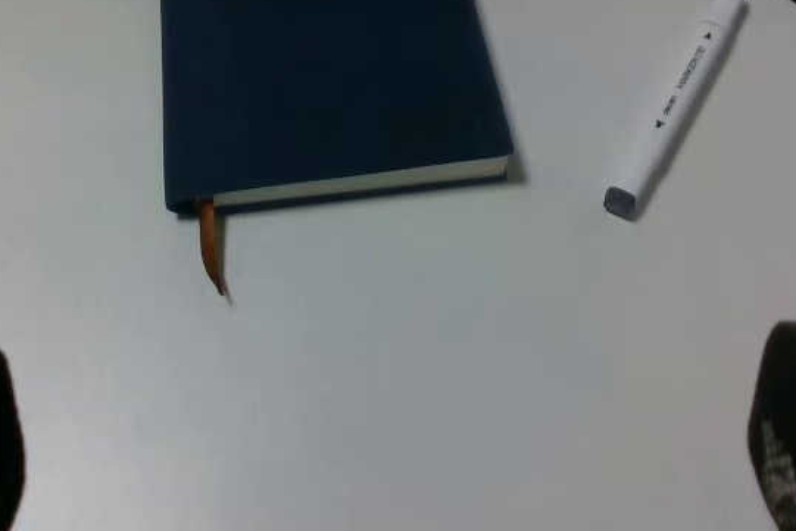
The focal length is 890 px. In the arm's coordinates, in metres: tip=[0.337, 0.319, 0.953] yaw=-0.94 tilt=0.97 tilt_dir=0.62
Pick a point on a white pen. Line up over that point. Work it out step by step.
White pen: at (677, 99)
Spot straight below the gripper: below the image
Offset right in the image ≈ 0.155 m
Offset up in the image ≈ 0.216 m
Image right, in the arm's axes = (cos(yaw), sin(yaw)) = (cos(-0.94), sin(-0.94)) = (0.590, -0.808)
Image up, in the arm's axes = (-sin(yaw), cos(yaw)) = (0.808, 0.590)
Move = offset right * image right + offset up * image up = 0.155 * (0.590, -0.808) + 0.216 * (0.808, 0.590) = (0.266, 0.002) m
Goal = tip + move = (0.337, 0.319) + (0.266, 0.002) = (0.603, 0.321) m
Distance to move = sqrt(0.266^2 + 0.002^2) = 0.266 m
Lined up before moving (within 0.02 m)? 0.266 >= 0.02, so no
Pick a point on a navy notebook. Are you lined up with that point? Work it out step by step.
Navy notebook: at (321, 24)
Spot straight below the gripper: below the image
Offset right in the image ≈ -0.012 m
Offset up in the image ≈ 0.260 m
Image right, in the arm's axes = (cos(yaw), sin(yaw)) = (cos(-0.94), sin(-0.94)) = (0.590, -0.808)
Image up, in the arm's axes = (-sin(yaw), cos(yaw)) = (0.808, 0.590)
Move = offset right * image right + offset up * image up = -0.012 * (0.590, -0.808) + 0.260 * (0.808, 0.590) = (0.203, 0.163) m
Goal = tip + move = (0.337, 0.319) + (0.203, 0.163) = (0.540, 0.482) m
Distance to move = sqrt(0.203^2 + 0.163^2) = 0.260 m
Lined up (within 0.02 m)? 0.260 >= 0.02, so no
